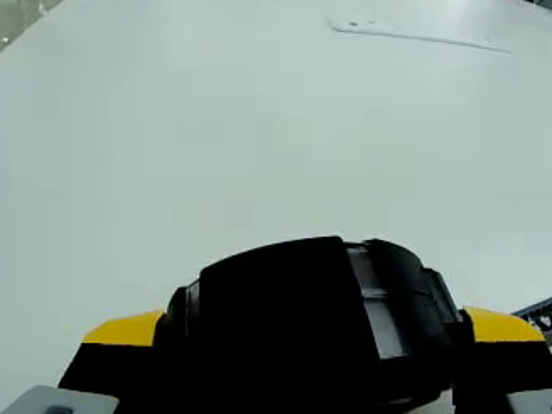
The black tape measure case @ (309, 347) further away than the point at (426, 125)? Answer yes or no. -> no
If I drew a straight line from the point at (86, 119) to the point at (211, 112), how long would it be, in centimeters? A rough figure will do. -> 11 centimeters
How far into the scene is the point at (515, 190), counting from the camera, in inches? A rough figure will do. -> 9 inches
